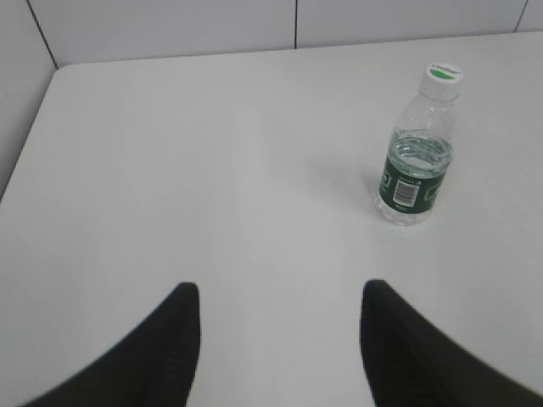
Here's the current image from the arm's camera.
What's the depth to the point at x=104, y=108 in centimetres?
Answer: 62.6 cm
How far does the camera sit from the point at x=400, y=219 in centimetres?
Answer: 45.2 cm
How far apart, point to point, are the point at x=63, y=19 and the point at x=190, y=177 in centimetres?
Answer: 36.7 cm
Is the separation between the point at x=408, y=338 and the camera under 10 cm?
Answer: yep
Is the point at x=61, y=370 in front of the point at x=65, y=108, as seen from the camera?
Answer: yep
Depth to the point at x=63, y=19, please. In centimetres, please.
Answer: 66.1 cm
